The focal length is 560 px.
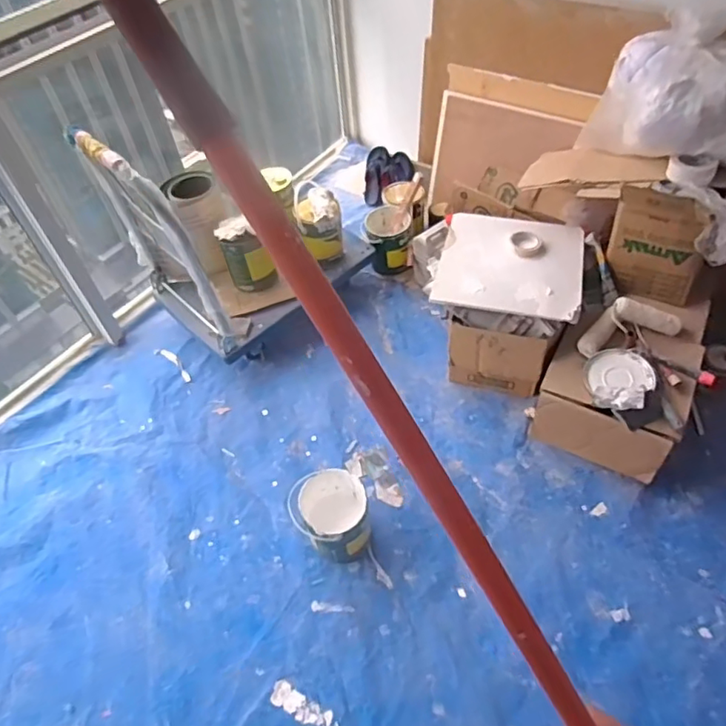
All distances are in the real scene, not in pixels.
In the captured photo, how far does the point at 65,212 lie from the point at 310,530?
3.928 ft

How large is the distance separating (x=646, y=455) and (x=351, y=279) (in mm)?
1178

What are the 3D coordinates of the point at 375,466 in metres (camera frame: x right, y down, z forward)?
(0.037, 0.304, 1.684)

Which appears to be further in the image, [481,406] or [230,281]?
[230,281]

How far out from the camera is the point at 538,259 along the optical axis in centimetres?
169.7

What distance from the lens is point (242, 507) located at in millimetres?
1650

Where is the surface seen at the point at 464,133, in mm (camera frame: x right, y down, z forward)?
(380, -865, 2095)

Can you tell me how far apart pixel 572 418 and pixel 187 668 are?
1193 millimetres

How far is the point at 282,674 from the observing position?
138.7 cm

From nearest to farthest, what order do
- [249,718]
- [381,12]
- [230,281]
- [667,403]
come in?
[249,718]
[667,403]
[230,281]
[381,12]

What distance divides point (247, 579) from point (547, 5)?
1.907 m

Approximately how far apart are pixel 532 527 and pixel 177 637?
97.0 centimetres

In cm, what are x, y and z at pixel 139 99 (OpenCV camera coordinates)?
(-58.8, -69.4, 144.6)

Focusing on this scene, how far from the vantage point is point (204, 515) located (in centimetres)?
165.3

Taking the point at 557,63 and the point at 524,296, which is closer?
the point at 524,296

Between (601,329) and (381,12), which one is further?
(381,12)

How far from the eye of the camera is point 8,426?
1875mm

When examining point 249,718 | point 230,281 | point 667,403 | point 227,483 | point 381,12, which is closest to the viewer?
point 249,718

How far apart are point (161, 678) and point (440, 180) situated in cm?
190.9

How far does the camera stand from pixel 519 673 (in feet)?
4.363

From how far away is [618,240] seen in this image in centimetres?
164.7

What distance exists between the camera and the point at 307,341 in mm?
2005

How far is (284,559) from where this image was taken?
155.8cm
